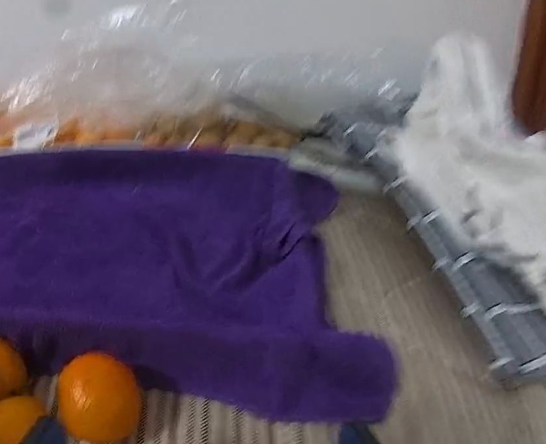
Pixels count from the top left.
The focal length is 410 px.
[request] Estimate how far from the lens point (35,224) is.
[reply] 285 millimeters
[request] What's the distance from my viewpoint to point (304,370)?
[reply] 181 millimeters
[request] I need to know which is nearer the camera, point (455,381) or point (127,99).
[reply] point (455,381)
